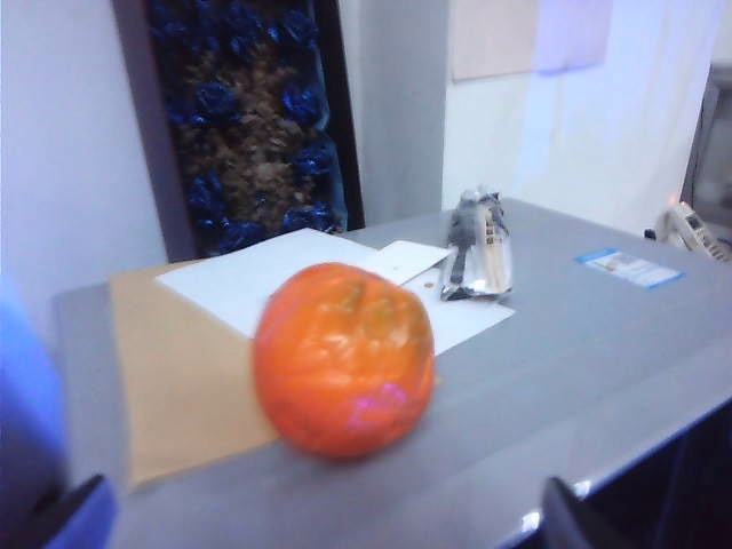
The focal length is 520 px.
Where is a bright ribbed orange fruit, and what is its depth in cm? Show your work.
Position in the image: (344, 348)
Endpoints: (344, 264), (344, 456)
Size in the image = 456 − 264 = 192 px
Actual size ≈ 7.4 cm
Depth = focal length × actual size ÷ size in the image = 520 × 7.4 ÷ 192 = 20.0 cm
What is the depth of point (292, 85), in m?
0.611
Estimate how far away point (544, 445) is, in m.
0.222
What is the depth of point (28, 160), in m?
0.563
